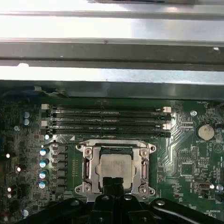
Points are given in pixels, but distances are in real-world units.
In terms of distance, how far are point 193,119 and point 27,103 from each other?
21.6 centimetres

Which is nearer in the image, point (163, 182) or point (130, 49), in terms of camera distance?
point (130, 49)

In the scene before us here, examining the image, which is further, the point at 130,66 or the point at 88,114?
the point at 88,114

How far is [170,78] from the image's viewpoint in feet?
0.30

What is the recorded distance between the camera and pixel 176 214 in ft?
0.32

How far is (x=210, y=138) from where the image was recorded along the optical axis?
23.8 centimetres

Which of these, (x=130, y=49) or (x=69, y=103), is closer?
(x=130, y=49)

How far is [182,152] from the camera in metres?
0.24

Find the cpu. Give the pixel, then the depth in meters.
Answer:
(115, 167), 0.229 meters

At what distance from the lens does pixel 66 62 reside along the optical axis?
8.9 cm

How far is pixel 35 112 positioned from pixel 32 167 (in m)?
0.07

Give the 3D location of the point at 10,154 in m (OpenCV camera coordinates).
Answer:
(-0.126, 0.053, 0.223)

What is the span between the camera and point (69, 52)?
0.09m

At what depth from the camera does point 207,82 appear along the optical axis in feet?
0.30

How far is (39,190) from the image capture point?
231 mm

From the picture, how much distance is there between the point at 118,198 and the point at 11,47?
0.349 feet

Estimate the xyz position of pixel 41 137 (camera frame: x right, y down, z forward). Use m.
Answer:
(-0.091, 0.033, 0.232)

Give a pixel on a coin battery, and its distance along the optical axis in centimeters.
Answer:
(205, 131), 23.8 centimeters

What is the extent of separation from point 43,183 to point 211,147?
0.715 feet
